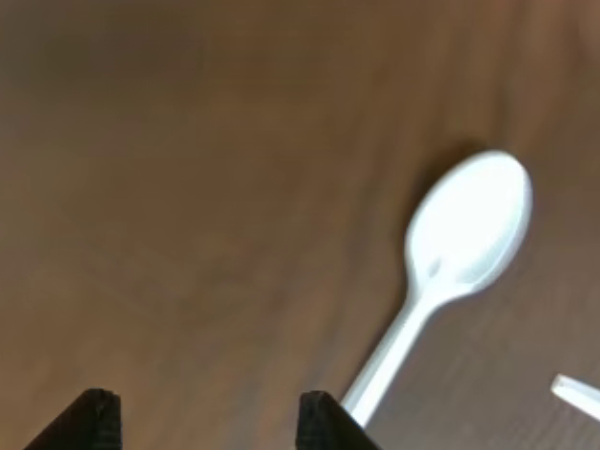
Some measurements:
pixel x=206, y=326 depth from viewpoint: 28.4 centimeters
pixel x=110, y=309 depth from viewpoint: 28.8 centimeters
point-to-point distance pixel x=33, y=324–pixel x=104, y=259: 4.9 centimeters
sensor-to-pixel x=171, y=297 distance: 28.6 centimeters
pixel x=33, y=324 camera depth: 29.1 centimeters
